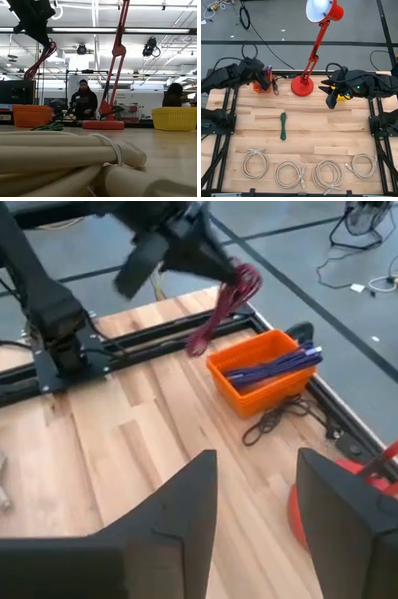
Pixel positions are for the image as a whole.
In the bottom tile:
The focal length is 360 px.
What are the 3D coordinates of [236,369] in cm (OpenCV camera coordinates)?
(6.2, -5.0, 58.9)

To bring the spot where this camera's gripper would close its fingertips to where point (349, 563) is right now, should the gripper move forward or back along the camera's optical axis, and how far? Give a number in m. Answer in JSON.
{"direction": "back", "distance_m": 0.037}

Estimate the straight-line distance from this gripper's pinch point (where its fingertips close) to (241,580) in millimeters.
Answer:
377

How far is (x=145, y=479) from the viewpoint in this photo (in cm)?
53.0

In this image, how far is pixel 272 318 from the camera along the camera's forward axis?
86.79 inches

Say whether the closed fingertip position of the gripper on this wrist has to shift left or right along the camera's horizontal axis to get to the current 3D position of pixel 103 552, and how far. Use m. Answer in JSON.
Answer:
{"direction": "left", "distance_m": 0.028}

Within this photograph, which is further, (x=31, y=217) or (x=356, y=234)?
(x=356, y=234)

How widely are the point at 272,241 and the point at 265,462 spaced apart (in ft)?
9.223

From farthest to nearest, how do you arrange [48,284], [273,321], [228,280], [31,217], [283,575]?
[273,321] > [31,217] > [48,284] > [283,575] > [228,280]

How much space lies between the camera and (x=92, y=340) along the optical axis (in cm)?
71.5

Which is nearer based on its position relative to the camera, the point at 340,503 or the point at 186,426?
the point at 340,503

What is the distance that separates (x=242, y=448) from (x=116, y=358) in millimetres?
301

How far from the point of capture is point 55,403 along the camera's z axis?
0.644 metres

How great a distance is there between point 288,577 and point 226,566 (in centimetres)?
7.7

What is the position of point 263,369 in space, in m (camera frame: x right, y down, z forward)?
(0.106, -0.049, 0.576)

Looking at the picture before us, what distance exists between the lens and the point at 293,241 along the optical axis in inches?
114.14

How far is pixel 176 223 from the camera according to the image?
32.6 centimetres

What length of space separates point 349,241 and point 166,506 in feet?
10.845

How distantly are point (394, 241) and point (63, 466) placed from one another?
10.456 ft

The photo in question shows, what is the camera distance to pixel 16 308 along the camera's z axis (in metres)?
2.375

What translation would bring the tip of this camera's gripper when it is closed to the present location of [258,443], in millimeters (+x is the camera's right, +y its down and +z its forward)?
(77, 49, 450)

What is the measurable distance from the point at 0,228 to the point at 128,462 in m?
0.373

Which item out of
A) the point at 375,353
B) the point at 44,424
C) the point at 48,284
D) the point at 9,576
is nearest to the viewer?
the point at 9,576

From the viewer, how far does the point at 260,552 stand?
44.6 centimetres

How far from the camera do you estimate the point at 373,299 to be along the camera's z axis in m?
2.289

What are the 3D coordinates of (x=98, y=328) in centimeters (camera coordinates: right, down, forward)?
(-20.9, -15.1, 77.8)
